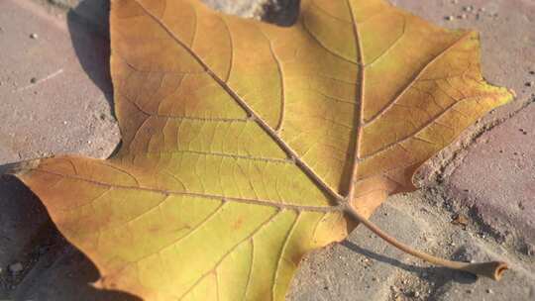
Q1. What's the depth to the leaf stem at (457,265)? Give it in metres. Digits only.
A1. 0.316

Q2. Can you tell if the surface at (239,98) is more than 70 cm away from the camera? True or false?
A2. False.

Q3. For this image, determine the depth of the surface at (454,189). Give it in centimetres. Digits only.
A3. 34.3

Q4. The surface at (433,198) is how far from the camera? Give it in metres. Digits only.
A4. 0.343

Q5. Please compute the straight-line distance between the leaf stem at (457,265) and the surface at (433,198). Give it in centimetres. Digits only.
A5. 3.4

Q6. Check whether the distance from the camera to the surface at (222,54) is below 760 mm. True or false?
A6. True.

